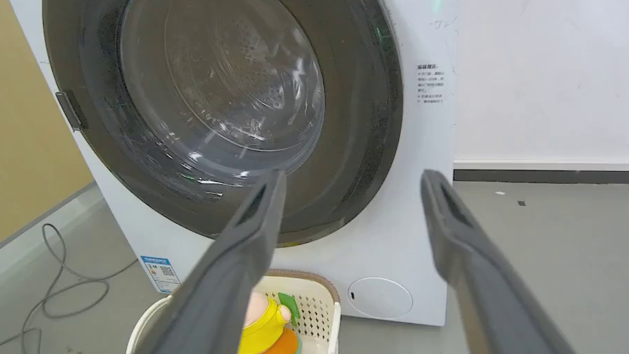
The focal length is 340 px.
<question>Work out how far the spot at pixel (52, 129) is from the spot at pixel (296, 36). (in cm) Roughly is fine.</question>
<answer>99cm</answer>
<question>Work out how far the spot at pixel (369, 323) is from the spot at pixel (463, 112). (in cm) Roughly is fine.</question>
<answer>57cm</answer>
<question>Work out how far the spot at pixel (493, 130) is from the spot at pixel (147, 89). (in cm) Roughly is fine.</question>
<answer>80cm</answer>
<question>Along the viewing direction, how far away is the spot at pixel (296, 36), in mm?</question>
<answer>419mm</answer>
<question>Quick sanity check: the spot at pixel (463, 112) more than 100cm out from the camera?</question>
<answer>no</answer>
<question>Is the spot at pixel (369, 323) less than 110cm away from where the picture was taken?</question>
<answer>yes</answer>
